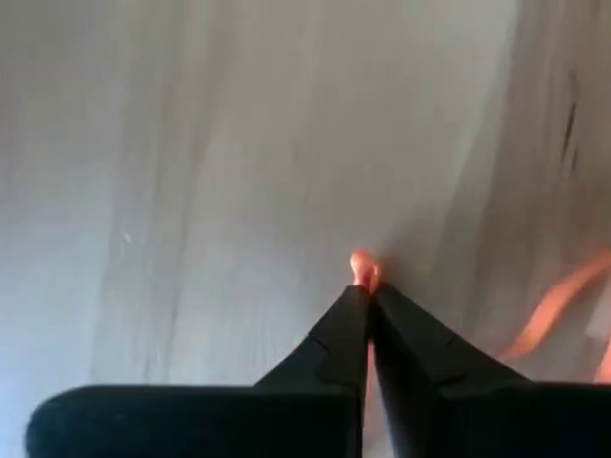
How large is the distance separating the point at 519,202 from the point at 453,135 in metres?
0.02

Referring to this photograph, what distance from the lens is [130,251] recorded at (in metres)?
0.12

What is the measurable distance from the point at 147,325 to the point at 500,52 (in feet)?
0.39

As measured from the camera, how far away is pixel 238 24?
102 millimetres

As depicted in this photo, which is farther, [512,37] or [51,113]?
[51,113]

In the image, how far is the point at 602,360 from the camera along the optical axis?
10.3cm

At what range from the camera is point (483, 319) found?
107 millimetres

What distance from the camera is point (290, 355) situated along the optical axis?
67 millimetres

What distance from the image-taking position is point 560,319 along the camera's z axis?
0.10 meters

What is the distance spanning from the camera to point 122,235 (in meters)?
0.12

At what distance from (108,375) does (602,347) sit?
14.1 cm

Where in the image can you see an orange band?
[363, 266]

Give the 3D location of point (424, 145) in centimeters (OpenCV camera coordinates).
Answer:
(3.0, -2.1, 10.0)

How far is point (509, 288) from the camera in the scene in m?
0.10

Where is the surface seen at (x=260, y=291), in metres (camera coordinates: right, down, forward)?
(-0.012, 0.017, 0.115)

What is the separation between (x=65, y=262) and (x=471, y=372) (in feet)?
0.37

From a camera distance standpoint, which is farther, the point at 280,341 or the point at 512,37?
the point at 280,341
